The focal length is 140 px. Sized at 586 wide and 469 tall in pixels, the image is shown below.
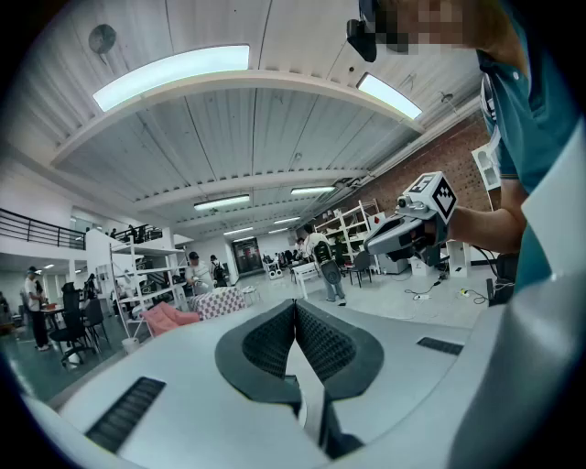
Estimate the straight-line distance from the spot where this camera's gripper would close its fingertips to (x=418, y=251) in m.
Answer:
0.246

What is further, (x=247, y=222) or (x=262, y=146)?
(x=247, y=222)

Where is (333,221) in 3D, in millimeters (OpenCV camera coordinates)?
(1708, -479, 5814)

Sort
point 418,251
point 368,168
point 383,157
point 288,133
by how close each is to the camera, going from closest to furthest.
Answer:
point 418,251 → point 288,133 → point 383,157 → point 368,168

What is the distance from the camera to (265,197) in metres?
4.612

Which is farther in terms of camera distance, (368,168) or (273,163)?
(368,168)

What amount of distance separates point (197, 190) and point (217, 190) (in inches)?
18.11

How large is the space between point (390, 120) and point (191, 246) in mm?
8422

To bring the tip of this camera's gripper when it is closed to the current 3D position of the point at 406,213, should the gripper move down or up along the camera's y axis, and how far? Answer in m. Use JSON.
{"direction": "up", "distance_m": 0.088}

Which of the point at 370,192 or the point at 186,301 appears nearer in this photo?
the point at 186,301

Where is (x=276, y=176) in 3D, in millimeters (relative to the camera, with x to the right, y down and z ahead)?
(-425, -1392, 3278)

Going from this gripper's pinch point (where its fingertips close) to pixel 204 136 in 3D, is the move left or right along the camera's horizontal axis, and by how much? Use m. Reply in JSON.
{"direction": "left", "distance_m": 1.352}

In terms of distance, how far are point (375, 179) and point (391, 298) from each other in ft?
12.202

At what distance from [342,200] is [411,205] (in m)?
6.166

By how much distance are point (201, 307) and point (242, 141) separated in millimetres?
3067

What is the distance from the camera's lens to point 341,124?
6.873 ft

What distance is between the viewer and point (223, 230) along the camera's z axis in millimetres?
6027

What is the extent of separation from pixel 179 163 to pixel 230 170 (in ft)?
3.444

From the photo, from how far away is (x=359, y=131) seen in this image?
7.705 ft

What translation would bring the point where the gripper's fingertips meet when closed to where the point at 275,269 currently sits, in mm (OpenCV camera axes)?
(-957, 1826, 6636)

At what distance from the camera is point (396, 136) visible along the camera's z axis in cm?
254.6

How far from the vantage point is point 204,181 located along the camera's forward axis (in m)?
2.716

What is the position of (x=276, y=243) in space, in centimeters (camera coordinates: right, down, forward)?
(-84.4, 53.8, 675.4)

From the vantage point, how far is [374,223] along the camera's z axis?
3.797 metres

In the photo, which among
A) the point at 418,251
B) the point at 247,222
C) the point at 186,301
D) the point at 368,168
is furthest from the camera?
the point at 247,222

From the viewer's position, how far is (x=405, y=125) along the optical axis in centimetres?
210.9

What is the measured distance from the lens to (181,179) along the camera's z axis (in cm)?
230.4
